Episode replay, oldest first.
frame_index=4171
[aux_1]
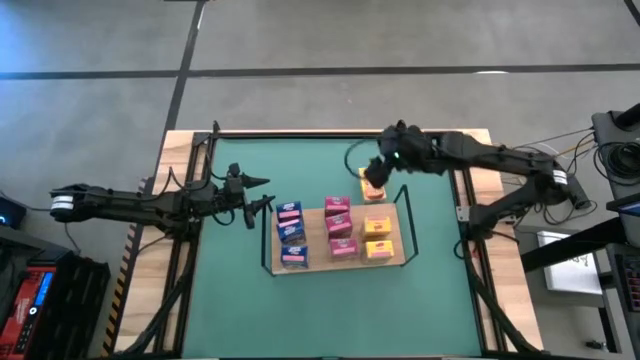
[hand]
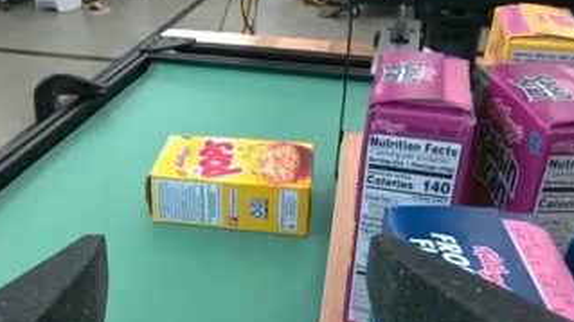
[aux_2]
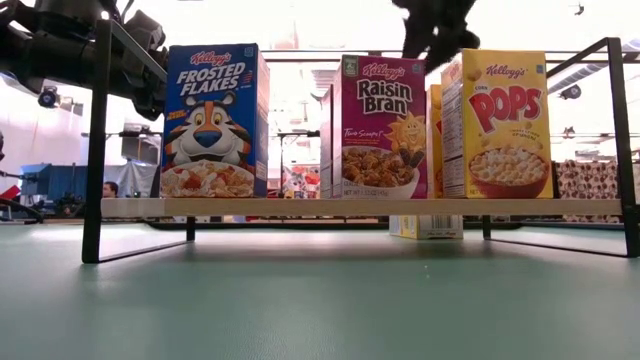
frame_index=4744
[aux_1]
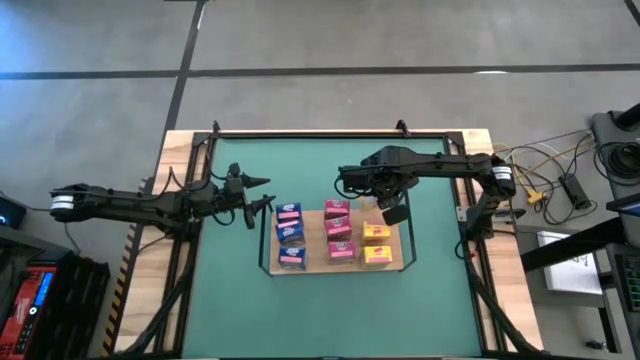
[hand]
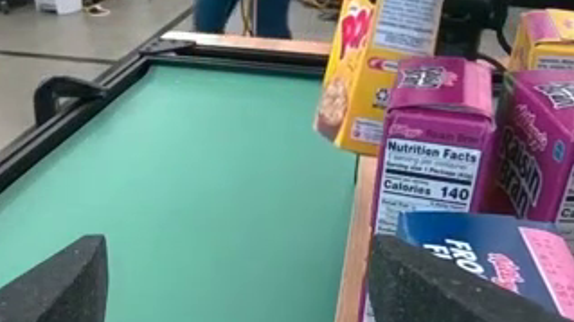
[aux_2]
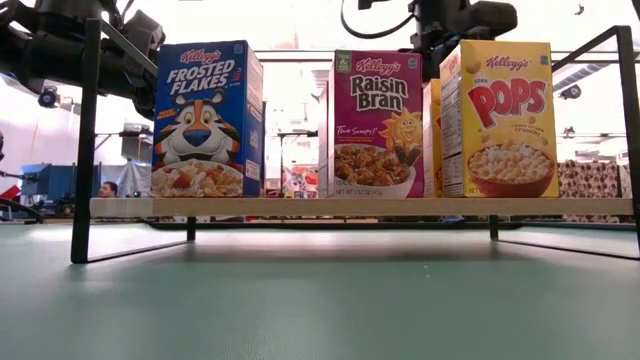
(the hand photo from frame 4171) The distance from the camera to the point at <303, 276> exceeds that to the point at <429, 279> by 31.6 centimeters.
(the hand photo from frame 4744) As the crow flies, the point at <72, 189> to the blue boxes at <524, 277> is 40.1 centimeters.
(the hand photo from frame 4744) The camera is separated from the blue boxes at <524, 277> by 15.5 centimeters.
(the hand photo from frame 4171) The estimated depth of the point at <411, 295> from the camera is 9.3 centimeters.
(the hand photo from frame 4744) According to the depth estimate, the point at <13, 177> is 48.1 centimeters from the camera.
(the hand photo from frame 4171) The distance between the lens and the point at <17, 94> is 227.1 centimeters.
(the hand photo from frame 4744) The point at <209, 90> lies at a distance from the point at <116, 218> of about 26.1 centimeters.
